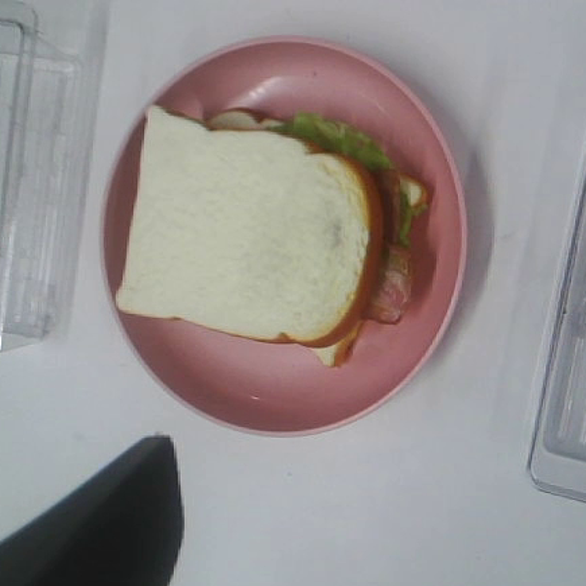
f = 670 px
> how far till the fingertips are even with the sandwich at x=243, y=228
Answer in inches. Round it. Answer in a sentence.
The approach-axis offset between the TCP and the sandwich at x=243, y=228 is 9 inches.
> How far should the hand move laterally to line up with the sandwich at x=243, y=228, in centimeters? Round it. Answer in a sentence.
The side-to-side move that centers the gripper on the sandwich at x=243, y=228 is 7 centimeters to the left.
